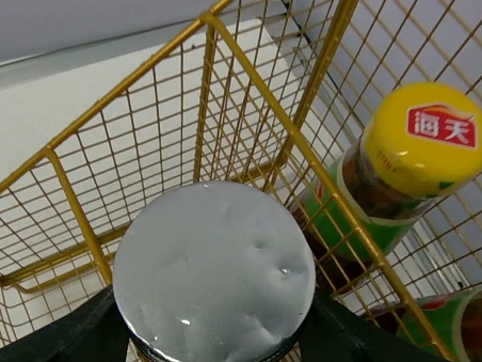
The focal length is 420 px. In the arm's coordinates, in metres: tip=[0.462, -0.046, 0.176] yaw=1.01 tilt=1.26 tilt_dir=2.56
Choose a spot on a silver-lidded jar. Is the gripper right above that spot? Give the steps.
Silver-lidded jar: pixel (214, 272)
Where the gripper would land: (212, 292)
Gap right in the picture ~ -0.001 m
Gap up in the picture ~ -0.006 m, after correcting for the viewing angle (in raw pixels, the point is above the landing spot)
Picture right, in the arm's axes = (cos(yaw), sin(yaw)) = (cos(1.01), sin(1.01)) = (0.532, 0.847)
Picture up, in the arm's axes = (-sin(yaw), cos(yaw)) = (-0.847, 0.532)
Move = gap right * picture right + gap up * picture up = -0.001 * (0.532, 0.847) + (-0.006) * (-0.847, 0.532) = (0.005, -0.004) m
Target = tip + move = (0.462, -0.046) + (0.005, -0.004) = (0.467, -0.050) m
Length of the move = sqrt(0.005**2 + (-0.004)**2) = 0.006 m
Lined up (within 0.02 m)? 0.006 < 0.02, so yes
